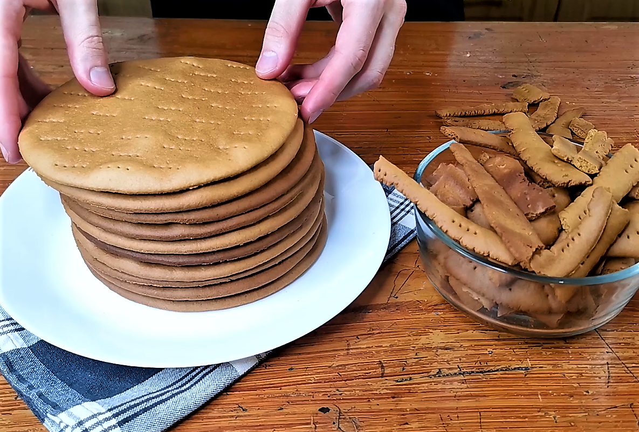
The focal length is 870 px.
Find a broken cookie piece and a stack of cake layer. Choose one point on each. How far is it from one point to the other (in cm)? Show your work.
Broken cookie piece: pixel (445, 215), depth ≈ 58.5 cm
Stack of cake layer: pixel (185, 182), depth ≈ 55.2 cm
Difference across the image ≈ 17.0 cm
Depth difference = 58.5 - 55.2 = 3.3 cm
Straight-line distance = √(difference across the image² + depth difference²) = √(17.0² + 3.3²) = 17.3 cm
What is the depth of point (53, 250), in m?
0.653
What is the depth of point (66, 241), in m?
0.663
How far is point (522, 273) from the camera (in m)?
0.559
